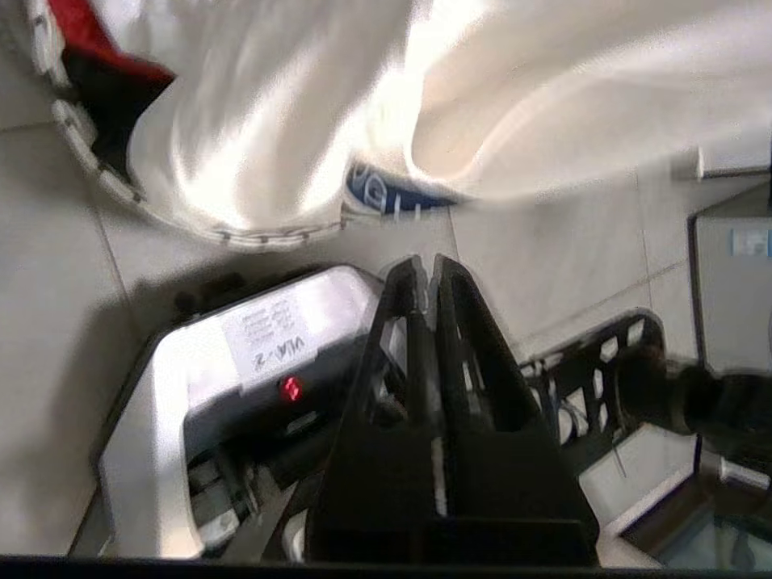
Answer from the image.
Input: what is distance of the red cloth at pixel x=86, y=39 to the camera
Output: 469 mm
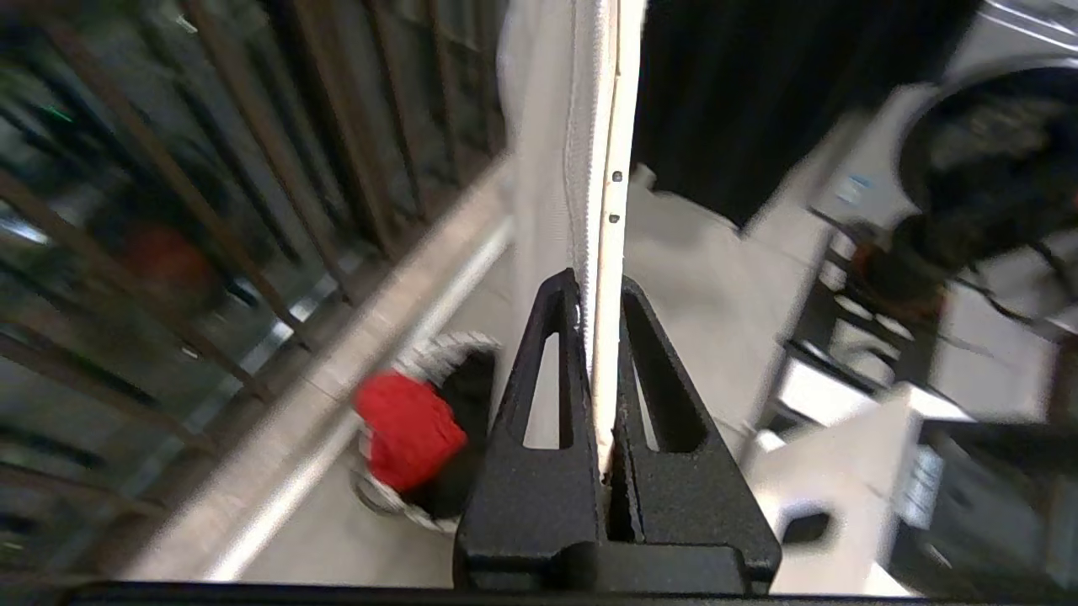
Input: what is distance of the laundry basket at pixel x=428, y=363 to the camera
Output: 1107 mm
